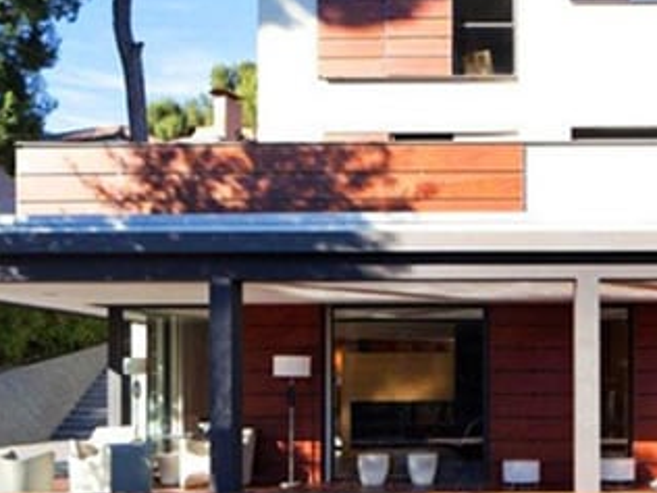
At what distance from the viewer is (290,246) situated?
1204 centimetres

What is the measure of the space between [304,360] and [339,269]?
2628 mm

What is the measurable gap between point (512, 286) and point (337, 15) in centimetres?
576

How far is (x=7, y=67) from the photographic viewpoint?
25214mm

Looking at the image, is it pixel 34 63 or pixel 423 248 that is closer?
pixel 423 248

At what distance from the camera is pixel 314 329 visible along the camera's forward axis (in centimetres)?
1564

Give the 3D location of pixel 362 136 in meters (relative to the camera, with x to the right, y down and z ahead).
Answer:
(0.51, -1.60, 16.56)

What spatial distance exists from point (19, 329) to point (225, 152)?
1519cm

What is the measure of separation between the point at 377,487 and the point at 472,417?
242 cm

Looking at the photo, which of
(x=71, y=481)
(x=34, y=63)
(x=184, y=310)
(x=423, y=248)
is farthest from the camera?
(x=34, y=63)

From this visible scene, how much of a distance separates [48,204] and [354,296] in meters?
3.91

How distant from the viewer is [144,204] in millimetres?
14020

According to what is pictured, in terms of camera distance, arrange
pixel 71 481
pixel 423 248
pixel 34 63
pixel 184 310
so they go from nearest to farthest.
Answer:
pixel 423 248 → pixel 71 481 → pixel 184 310 → pixel 34 63

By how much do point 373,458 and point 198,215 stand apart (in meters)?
3.87

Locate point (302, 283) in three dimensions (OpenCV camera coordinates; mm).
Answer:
(-278, 417, 12655)

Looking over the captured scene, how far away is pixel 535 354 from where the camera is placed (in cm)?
1514

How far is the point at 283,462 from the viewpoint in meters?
15.5

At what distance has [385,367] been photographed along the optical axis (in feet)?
52.7

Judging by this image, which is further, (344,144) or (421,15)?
(421,15)

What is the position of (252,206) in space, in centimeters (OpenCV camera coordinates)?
(-91, -48, 1401)

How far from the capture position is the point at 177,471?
15.5 metres

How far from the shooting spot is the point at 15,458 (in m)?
14.2
